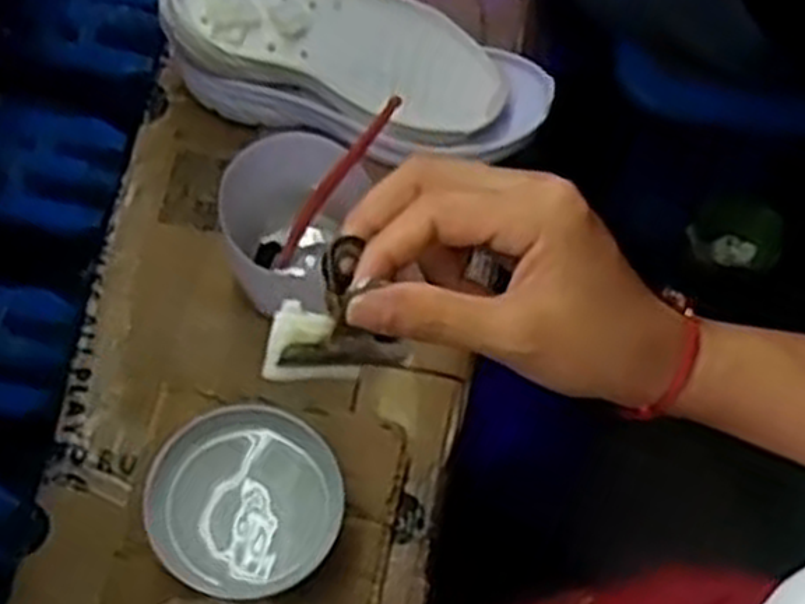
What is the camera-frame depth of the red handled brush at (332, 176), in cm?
67.1
